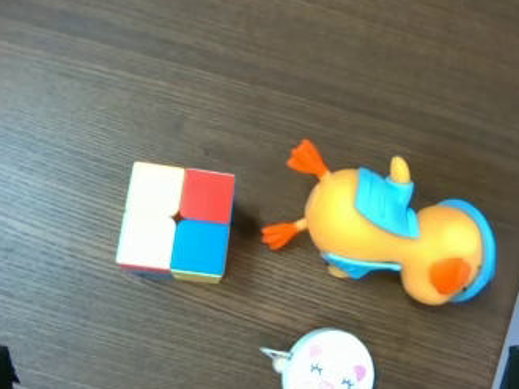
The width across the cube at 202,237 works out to 2.5cm.
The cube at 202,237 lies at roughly 23.8cm from the camera.
